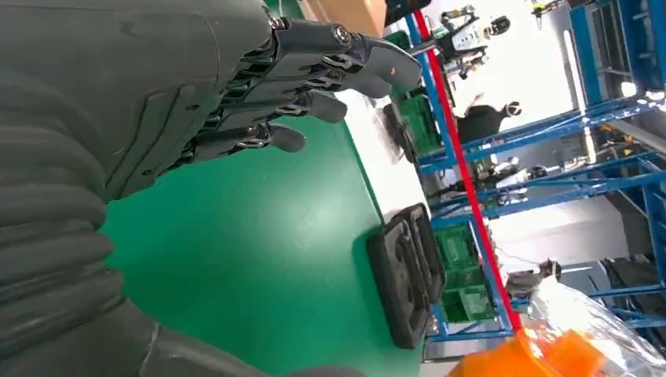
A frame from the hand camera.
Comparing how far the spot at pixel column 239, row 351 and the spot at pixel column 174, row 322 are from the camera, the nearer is the spot at pixel column 174, row 322.
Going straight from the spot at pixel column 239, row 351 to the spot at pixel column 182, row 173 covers eight inches.
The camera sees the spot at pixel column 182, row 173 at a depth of thirteen inches.
